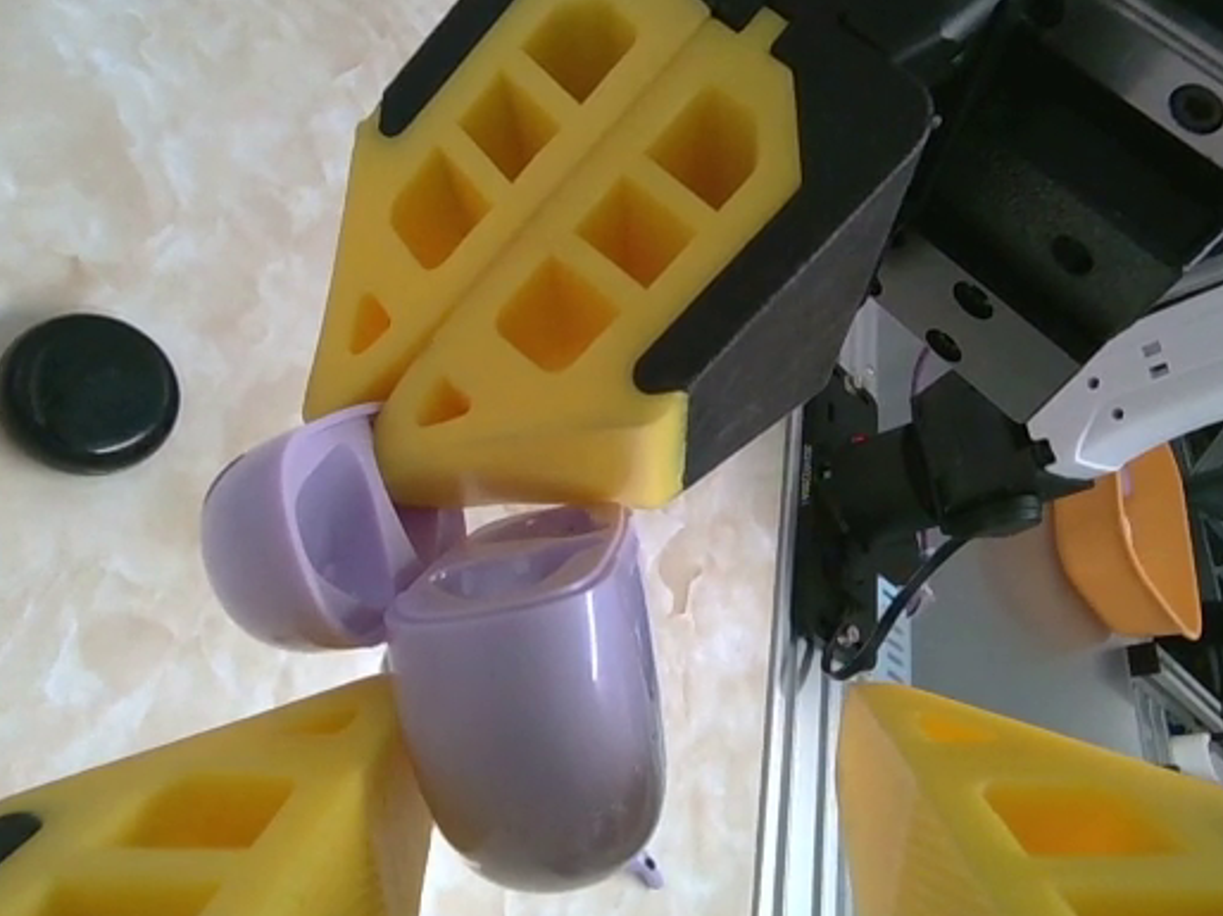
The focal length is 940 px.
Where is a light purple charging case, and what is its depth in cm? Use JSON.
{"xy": [529, 722], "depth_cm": 7.3}
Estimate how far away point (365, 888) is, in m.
0.07
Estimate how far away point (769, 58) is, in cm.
9.3
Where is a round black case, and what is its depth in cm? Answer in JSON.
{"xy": [89, 393], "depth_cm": 27.1}
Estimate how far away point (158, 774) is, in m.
0.07
